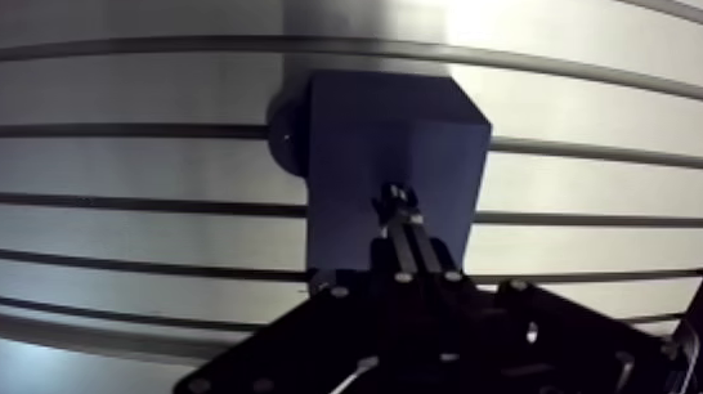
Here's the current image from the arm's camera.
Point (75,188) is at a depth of 28 cm.
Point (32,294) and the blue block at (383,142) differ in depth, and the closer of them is the blue block at (383,142).
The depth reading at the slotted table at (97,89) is 25 cm.
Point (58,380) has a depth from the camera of 35 cm.
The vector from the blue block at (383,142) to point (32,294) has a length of 30 cm.
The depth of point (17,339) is 33 cm.
